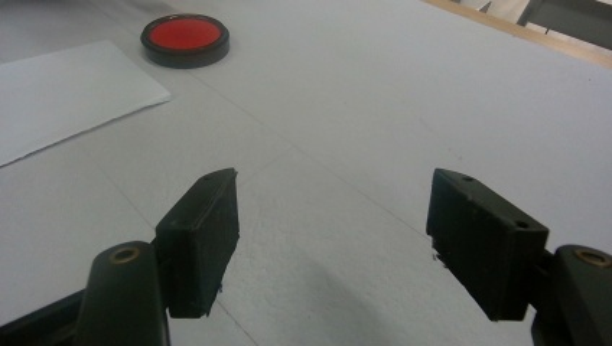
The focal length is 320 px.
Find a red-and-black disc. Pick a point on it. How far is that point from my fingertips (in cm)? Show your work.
Where the fingertips would meet: at (330, 190), depth ≈ 11.2 cm
Red-and-black disc: at (184, 39), depth ≈ 24.7 cm
Forward = object depth - fingertip depth = 24.7 - 11.2 = 13.5 cm
Right of the fingertips ≈ -10.5 cm
Down from the fingertips ≈ -11.2 cm
Distance = √(forward² + right² + down²) = √(13.5² + (-10.5)² + (-11.2)²) = 20.4 cm
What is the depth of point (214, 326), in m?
0.125
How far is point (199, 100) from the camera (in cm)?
21.9
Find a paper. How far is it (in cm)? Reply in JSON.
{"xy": [72, 88], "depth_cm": 21.5}
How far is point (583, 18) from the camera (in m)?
1.263
